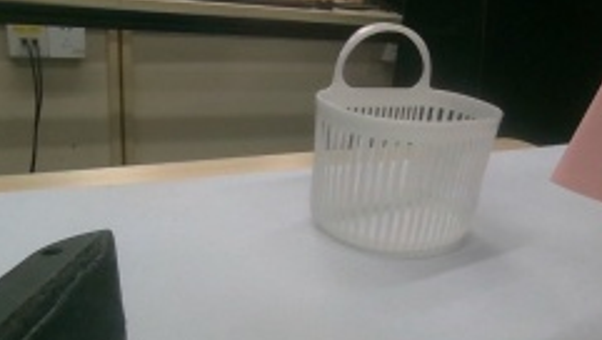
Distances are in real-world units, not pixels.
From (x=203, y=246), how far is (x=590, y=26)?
1.144m

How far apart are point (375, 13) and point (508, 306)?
59.62 inches

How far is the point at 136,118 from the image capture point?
155.2cm

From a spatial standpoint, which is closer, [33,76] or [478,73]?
[33,76]

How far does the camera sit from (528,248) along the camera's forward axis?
39.3cm

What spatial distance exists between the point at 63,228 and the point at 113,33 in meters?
1.183

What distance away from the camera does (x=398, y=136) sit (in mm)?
328

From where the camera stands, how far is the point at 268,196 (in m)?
0.437

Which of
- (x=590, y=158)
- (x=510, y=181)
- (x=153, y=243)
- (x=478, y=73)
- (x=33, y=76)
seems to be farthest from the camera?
(x=478, y=73)

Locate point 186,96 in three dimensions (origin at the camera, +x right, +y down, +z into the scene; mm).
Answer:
(-331, -210, 1602)

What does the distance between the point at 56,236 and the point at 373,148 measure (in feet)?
0.678

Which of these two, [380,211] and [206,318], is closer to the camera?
[206,318]

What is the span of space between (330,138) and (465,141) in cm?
8.6

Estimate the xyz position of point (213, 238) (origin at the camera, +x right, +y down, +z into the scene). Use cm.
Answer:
(-5.8, 4.6, 36.1)

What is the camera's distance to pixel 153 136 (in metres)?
1.594

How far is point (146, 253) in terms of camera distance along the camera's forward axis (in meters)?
0.334

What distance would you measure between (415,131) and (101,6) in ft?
3.029

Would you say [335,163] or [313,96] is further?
[313,96]

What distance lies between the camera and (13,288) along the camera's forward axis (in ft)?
0.230

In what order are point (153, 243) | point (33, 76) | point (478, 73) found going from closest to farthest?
point (153, 243), point (33, 76), point (478, 73)

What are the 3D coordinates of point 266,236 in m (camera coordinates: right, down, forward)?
(-0.024, 0.046, 0.371)

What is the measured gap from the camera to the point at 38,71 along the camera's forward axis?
4.464 feet

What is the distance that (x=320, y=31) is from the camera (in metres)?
1.408
